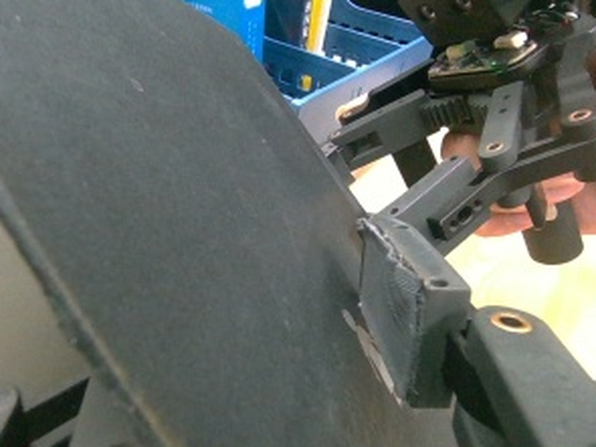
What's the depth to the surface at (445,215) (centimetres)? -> It's 12.9 cm away.
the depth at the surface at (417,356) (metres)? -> The depth is 0.075 m.
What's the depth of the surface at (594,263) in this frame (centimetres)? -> 34.4 cm, roughly.
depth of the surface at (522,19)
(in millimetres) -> It's 173 mm away.
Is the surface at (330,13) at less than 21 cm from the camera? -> Nope.
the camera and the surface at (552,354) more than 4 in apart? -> Nope.
